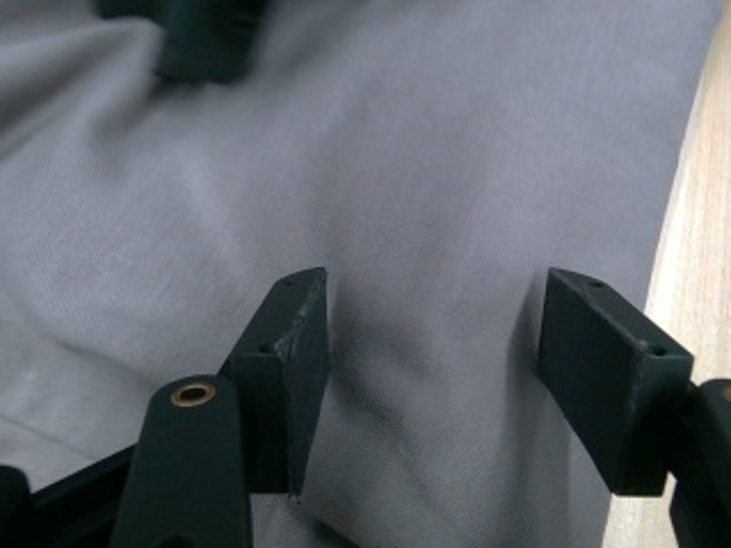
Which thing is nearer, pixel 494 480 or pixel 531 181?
pixel 494 480

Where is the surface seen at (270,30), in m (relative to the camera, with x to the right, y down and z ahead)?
(-0.029, -0.076, 0.155)

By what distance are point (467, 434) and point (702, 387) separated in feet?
0.148

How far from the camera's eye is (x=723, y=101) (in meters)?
0.155

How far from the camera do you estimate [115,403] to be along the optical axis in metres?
0.112

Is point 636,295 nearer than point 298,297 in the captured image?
No

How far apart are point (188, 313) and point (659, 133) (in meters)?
0.146

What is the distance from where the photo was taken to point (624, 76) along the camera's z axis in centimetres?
15.5

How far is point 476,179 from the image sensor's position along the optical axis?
132 millimetres

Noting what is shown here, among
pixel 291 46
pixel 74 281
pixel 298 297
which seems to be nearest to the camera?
pixel 298 297

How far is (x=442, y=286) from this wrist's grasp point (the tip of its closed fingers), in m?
0.007

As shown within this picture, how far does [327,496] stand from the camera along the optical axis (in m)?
0.099

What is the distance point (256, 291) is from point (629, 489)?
0.087m

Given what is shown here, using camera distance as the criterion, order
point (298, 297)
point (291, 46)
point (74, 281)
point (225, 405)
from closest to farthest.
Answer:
point (225, 405), point (298, 297), point (74, 281), point (291, 46)

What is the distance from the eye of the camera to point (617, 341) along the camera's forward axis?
0.073 metres

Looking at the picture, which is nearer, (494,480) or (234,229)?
(494,480)

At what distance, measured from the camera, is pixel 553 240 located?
0.412ft

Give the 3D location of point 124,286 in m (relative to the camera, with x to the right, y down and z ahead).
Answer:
(-0.057, 0.003, 0.119)

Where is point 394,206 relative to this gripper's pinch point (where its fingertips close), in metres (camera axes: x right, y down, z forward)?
(-0.009, -0.024, 0.018)

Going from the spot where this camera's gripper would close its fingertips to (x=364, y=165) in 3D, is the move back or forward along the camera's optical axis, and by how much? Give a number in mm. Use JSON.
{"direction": "forward", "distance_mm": 24}

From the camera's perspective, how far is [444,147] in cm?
13.7

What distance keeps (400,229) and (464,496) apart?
0.210 ft

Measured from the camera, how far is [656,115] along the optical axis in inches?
5.93

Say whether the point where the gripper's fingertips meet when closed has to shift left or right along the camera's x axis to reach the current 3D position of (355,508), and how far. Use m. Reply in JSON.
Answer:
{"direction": "left", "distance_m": 0.018}

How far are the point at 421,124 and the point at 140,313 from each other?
8.9 centimetres

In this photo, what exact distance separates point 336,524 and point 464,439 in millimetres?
31

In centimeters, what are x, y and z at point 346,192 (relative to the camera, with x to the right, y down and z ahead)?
(-0.5, -2.2, 13.3)
